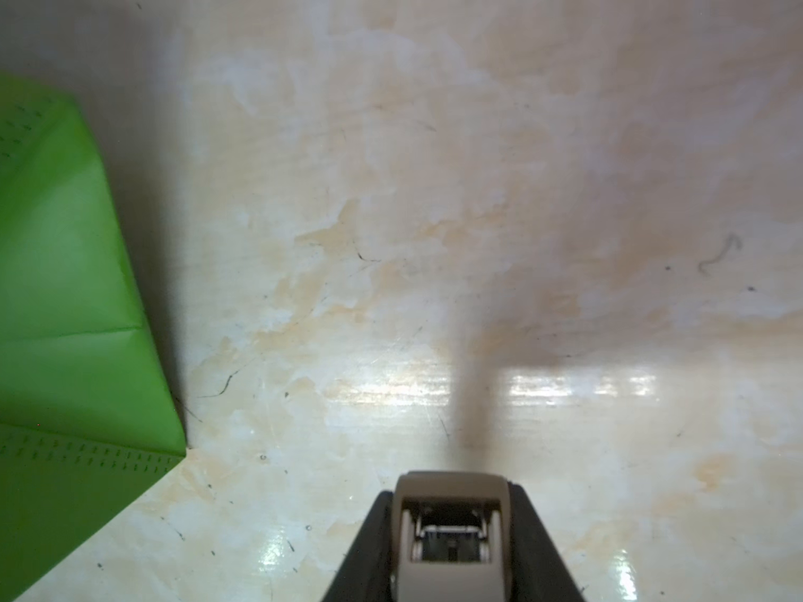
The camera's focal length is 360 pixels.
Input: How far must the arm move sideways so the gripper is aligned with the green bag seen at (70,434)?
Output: 5.8 in to the left.
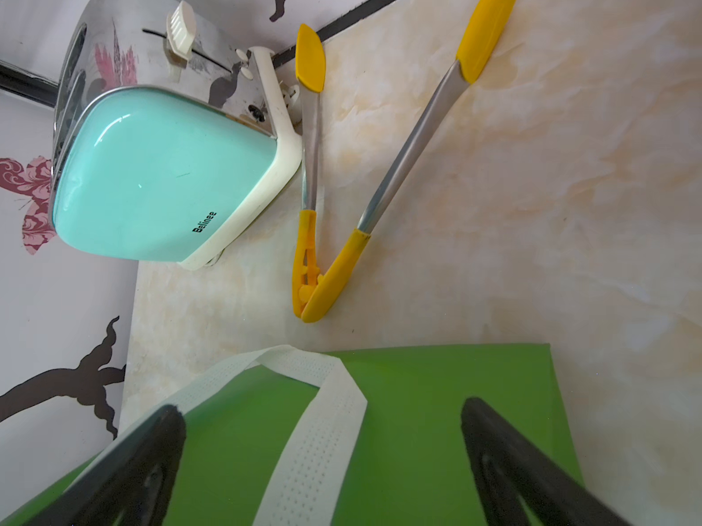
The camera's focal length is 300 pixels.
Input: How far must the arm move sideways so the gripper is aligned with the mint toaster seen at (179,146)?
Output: 5.1 in to the left.
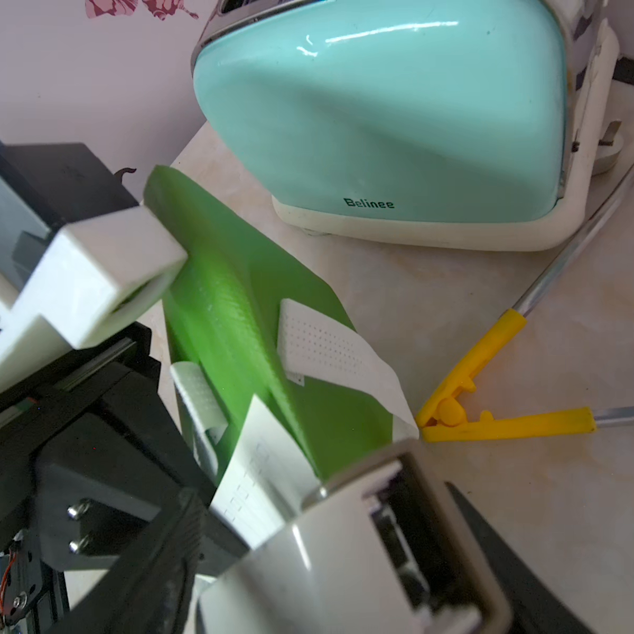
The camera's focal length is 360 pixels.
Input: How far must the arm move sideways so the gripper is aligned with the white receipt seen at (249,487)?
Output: 0.9 in to the left.
